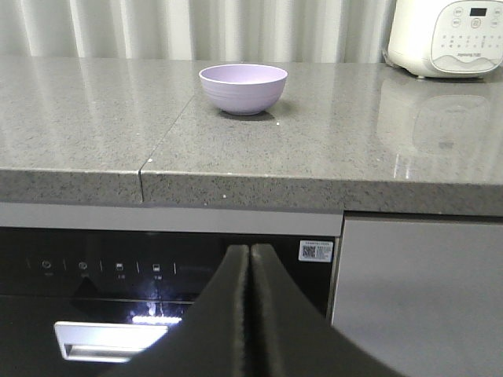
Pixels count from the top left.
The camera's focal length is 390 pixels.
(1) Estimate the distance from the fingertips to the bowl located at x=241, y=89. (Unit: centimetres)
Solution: roughly 43.4 centimetres
